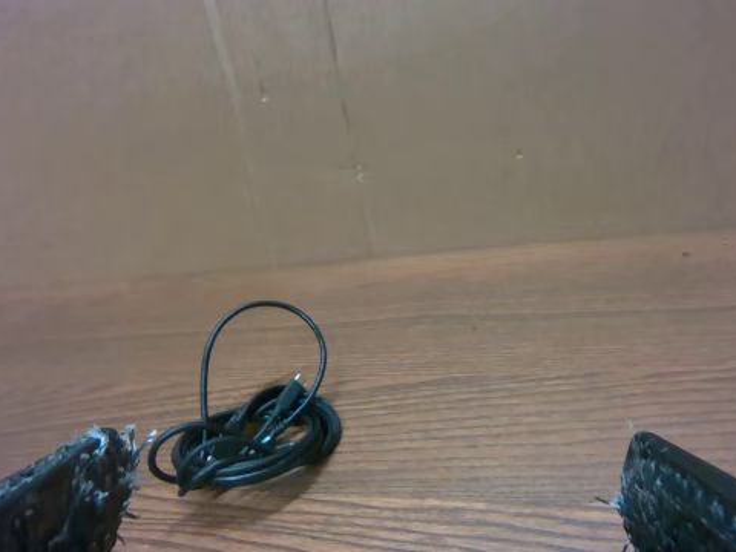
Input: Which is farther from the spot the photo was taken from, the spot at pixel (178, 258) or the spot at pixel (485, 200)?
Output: The spot at pixel (178, 258).
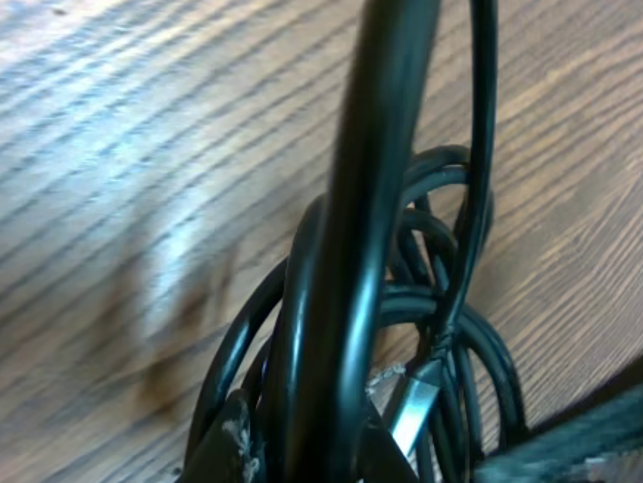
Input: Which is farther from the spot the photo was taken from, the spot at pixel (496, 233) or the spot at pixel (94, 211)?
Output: The spot at pixel (496, 233).
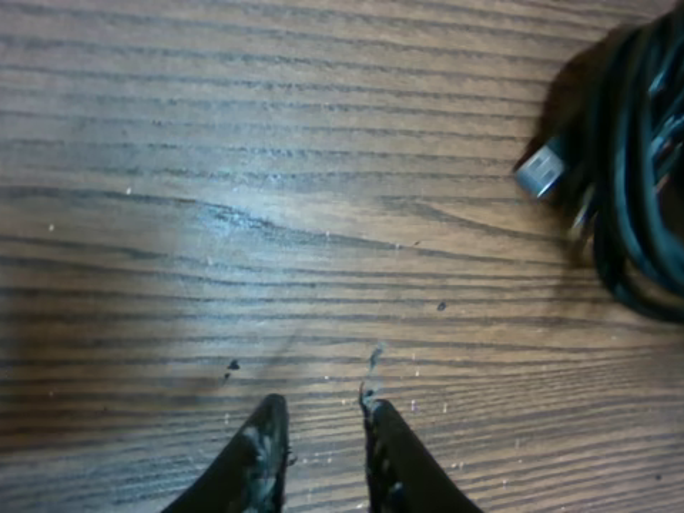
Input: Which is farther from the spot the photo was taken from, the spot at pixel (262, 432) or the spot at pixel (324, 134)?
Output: The spot at pixel (324, 134).
